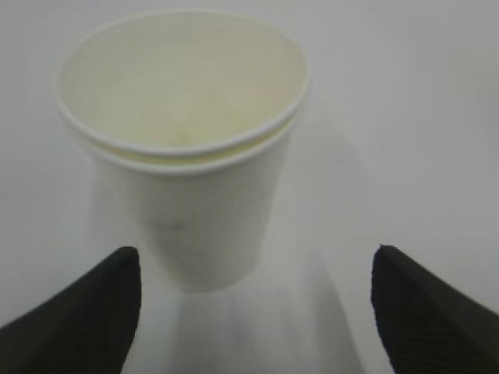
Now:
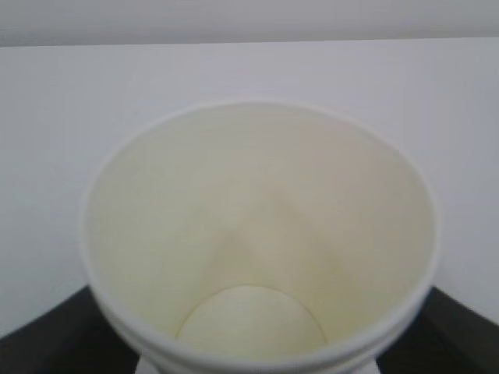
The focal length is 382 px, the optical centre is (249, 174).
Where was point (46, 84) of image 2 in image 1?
[8, 34]
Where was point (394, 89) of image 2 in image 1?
[332, 26]
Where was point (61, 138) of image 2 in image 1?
[28, 79]
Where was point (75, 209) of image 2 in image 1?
[49, 135]
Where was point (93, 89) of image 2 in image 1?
[54, 36]
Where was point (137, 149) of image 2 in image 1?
[94, 46]
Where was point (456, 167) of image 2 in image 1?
[378, 87]
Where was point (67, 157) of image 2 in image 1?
[36, 94]
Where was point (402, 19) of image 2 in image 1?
out of view
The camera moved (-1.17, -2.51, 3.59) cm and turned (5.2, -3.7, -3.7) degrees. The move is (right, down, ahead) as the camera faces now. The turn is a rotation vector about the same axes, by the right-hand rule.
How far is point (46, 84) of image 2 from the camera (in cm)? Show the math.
In image 1: (8, 34)
Lens distortion: small
Corrected for the turn = (8, 34) rotated by (-5.2, 3.7, 3.7) degrees = (55, 63)
Parallax in y = 63 - 84 = -21 px
Pixels from centre = 63 - 174 = -111 px
Depth = (focal length * move down - pixels from centre * move ahead) / parallax = (382 * (-2.51) - (-111) * 3.59) / (-21) = (-958.82 - (-398.49)) / (-21) = -560.33 / (-21) = 26.7 cm
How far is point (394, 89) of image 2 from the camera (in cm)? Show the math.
In image 1: (332, 26)
Lens distortion: small
Corrected for the turn = (332, 26) rotated by (-5.2, 3.7, 3.7) degrees = (364, 69)
Parallax in x = 364 - 394 = -30 px
Pixels from centre = 364 - 249 = 115 px
Depth = (focal length * move right - pixels from centre * move ahead) / parallax = (382 * (-1.17) - 115 * 3.59) / (-30) = (-446.94 - 412.85) / (-30) = -859.79 / (-30) = 28.7 cm
